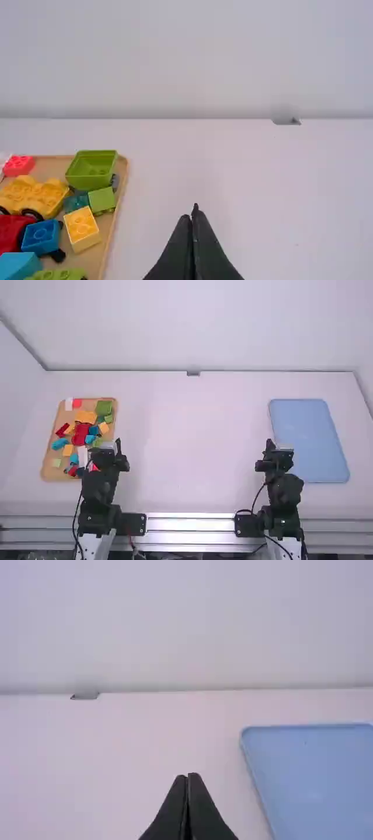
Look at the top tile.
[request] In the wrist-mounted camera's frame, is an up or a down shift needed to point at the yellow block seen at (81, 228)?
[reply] down
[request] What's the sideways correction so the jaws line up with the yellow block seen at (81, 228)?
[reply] left: 13.5 centimeters
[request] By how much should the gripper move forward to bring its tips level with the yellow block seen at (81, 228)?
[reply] 13.2 centimeters
